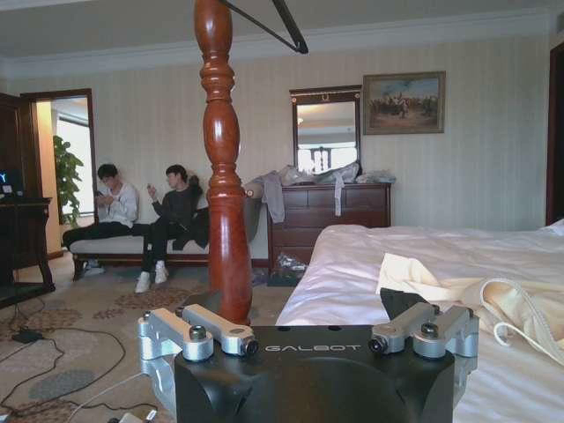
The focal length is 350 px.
does the spot at (313, 64) exceed 7.2 m in distance from the camera
[1] Yes
[2] No
2
the camera and the spot at (298, 230) more than 1 m apart?
[1] Yes
[2] No
1
Does the camera see the spot at (264, 128) from a shorter distance than the spot at (461, 243)?
[1] Yes
[2] No
2
What's the range from the camera to the spot at (38, 179)?
[1] 4.3 m
[2] 3.0 m
1
So how far away from us is the spot at (106, 170) in this picture?
[1] 3.7 m
[2] 2.2 m
1
Distance, the spot at (488, 25) to the spot at (264, 128)?
[1] 2.4 m
[2] 4.2 m
1
Find the distance between the spot at (488, 25) and the camera.
[1] 3.4 m
[2] 5.0 m
1
So how far is the spot at (461, 243) from the spot at (38, 179)?
[1] 2.7 m
[2] 4.8 m
2
